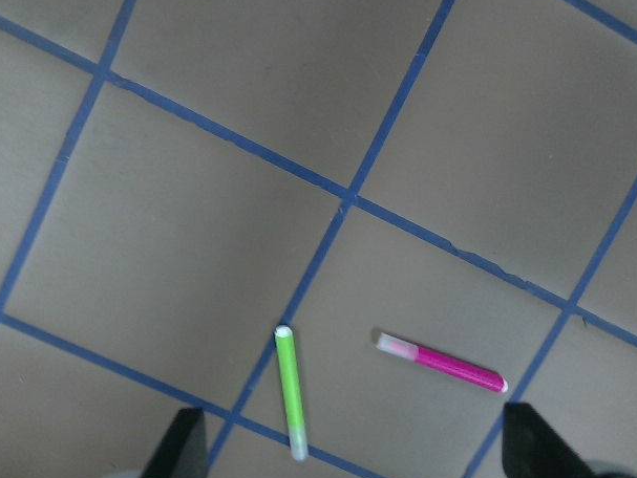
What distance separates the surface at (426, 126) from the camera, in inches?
~17 in
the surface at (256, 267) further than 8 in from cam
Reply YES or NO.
YES
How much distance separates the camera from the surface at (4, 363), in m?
~0.45 m
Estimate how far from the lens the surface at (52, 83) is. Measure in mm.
~410 mm
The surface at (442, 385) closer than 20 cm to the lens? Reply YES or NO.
NO
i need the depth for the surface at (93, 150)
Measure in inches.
~17 in
